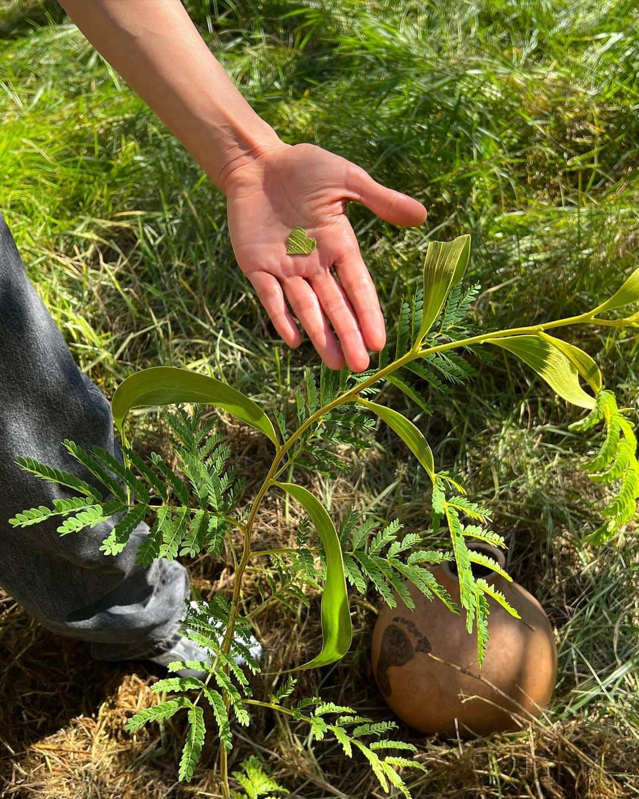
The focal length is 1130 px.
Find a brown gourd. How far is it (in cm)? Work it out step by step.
Position in the image: (452, 643)
Endpoints: (373, 664), (556, 654)
Size in pixels = √((556 - 373)² + (664 - 654)²) = 183 px
Actual size ≈ 21.0 cm
Depth = focal length · actual size / size in pixels = 1130 · 21.0 / 183 = 129.7 cm
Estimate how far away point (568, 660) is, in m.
1.39
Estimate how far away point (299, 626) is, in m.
1.43
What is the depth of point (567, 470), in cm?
153.1
